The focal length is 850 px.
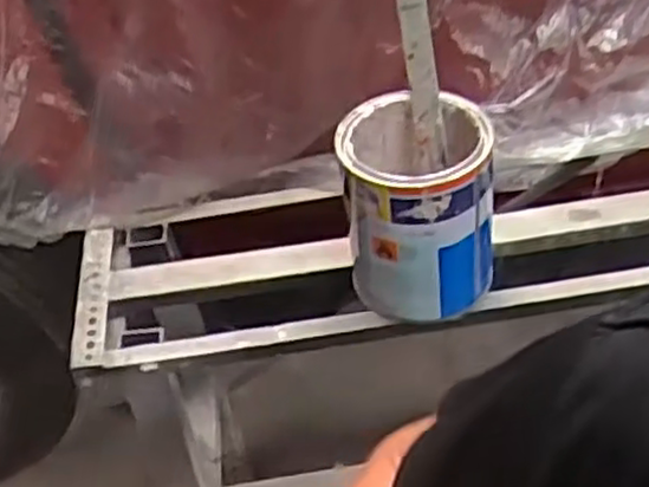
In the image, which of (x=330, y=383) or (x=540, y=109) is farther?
(x=330, y=383)

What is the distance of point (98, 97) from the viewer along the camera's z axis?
1.045 meters

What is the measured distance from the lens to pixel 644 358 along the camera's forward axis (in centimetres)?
27.8

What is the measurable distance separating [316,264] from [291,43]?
26.3cm

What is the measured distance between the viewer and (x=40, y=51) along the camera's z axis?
100.2 cm

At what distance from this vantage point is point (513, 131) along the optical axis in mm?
1032

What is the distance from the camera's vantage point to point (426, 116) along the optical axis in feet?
2.885

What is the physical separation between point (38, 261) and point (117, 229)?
298 mm

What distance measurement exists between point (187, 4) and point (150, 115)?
15.5 centimetres

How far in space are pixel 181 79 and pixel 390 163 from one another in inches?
10.32

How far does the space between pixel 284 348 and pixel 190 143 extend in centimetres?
30.5

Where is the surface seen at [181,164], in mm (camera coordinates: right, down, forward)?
(-181, -100, 1091)

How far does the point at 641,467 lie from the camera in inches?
10.34

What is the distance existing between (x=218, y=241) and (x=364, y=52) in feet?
1.005

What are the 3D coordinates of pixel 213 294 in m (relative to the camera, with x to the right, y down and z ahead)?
(-0.132, 0.061, 1.022)

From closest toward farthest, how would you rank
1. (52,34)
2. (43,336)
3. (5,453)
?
1. (52,34)
2. (43,336)
3. (5,453)

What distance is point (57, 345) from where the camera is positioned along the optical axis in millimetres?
1467

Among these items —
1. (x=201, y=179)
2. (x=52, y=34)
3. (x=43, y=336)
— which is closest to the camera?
(x=52, y=34)

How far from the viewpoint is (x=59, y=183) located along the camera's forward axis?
3.630 feet

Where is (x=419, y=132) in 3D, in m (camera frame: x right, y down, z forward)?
(0.100, -0.117, 0.893)

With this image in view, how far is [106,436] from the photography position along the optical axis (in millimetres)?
1591

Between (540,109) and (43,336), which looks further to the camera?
(43,336)
